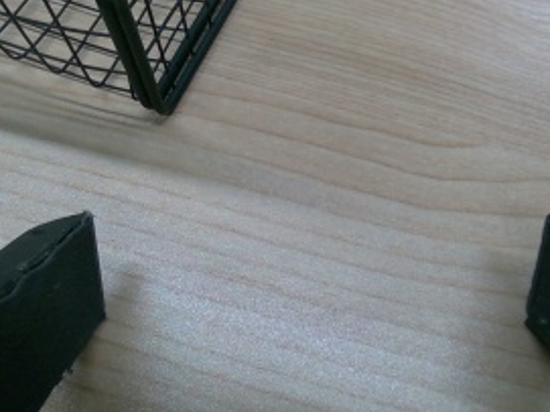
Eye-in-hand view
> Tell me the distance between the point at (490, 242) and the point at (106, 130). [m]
Just about 0.101 m.
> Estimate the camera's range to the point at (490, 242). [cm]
That's 10.3 cm.
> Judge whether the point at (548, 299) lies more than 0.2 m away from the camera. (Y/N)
N
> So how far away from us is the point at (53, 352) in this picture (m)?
Close to 0.068 m.
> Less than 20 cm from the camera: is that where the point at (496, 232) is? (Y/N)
Y
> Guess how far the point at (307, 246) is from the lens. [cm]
About 10.3 cm.
